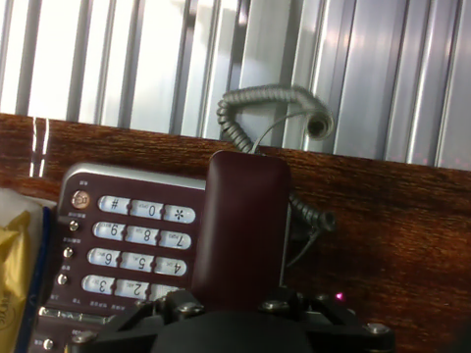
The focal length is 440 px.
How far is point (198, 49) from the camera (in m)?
0.34
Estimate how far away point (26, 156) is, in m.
0.34
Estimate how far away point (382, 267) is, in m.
0.34
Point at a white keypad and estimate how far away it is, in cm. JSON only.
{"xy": [176, 240], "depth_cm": 30.8}
